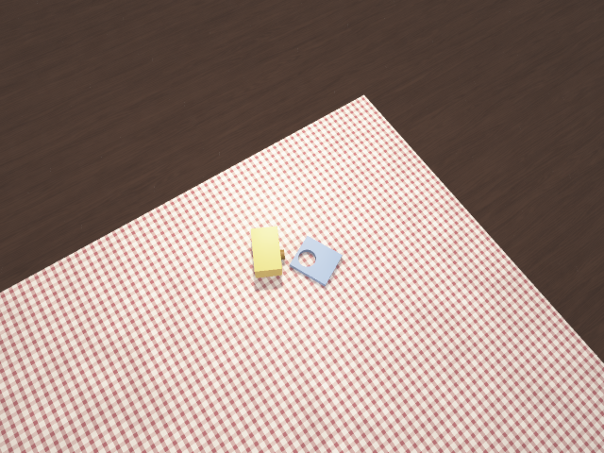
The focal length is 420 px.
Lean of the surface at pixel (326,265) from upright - 90 degrees
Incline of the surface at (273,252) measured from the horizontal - 0 degrees
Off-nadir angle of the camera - 23 degrees
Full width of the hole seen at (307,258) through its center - 39 millimetres
